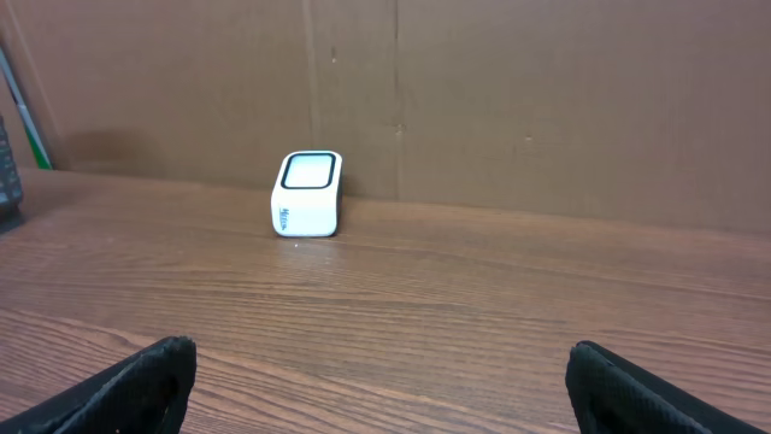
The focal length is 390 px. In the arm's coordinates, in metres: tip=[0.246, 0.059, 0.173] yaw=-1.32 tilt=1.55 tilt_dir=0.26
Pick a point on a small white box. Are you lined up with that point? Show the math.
Small white box: pixel (306, 197)
Spot straight below the gripper: below the image
Gap right in the image ≈ -0.109 m
Gap up in the image ≈ 0.414 m
Image right, in the arm's axes = (cos(yaw), sin(yaw)) = (cos(-1.32), sin(-1.32)) = (0.248, -0.969)
Image up, in the arm's axes = (-sin(yaw), cos(yaw)) = (0.969, 0.248)
Move = gap right × image right + gap up × image up = -0.109 × (0.248, -0.969) + 0.414 × (0.969, 0.248) = (0.374, 0.208) m
Goal = tip + move = (0.246, 0.059) + (0.374, 0.208) = (0.620, 0.267) m
Length of the move = √(0.374² + 0.208²) = 0.428 m
Lined up (within 0.02 m)? 0.428 ≥ 0.02, so no
